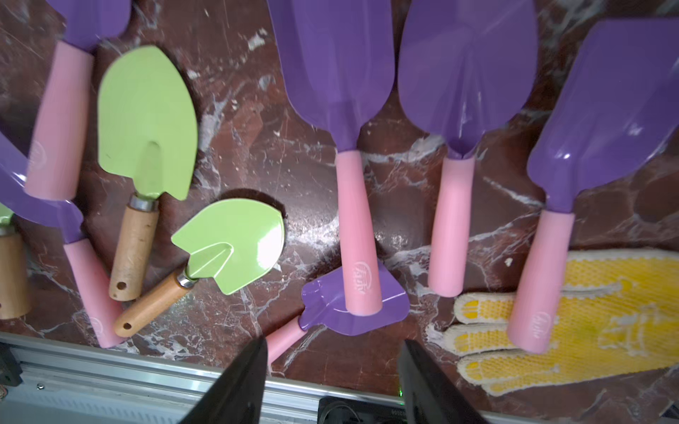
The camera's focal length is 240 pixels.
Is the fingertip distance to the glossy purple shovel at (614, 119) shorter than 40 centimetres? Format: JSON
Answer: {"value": true}
